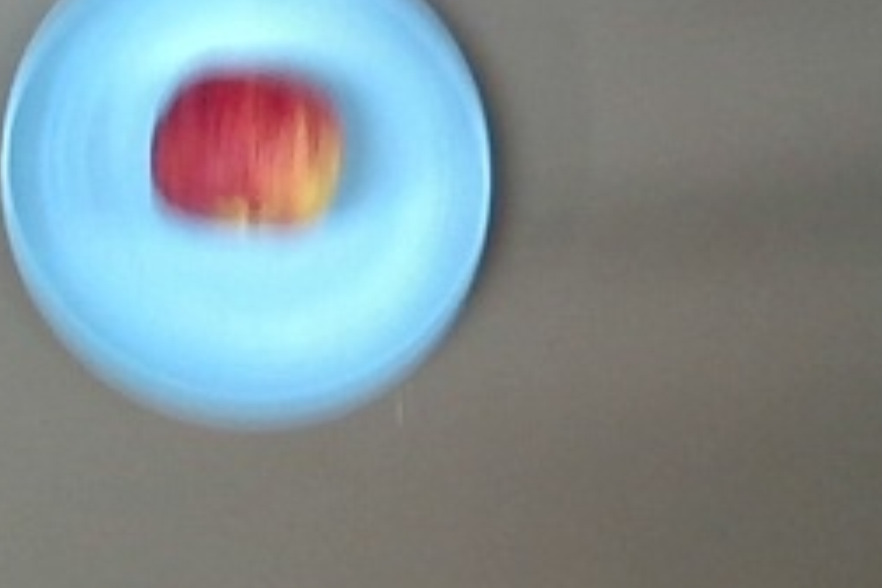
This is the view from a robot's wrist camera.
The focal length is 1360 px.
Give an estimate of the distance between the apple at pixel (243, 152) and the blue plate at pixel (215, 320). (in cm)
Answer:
11.5
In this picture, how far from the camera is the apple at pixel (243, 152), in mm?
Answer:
487
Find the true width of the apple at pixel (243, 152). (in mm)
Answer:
70
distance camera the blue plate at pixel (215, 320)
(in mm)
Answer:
577
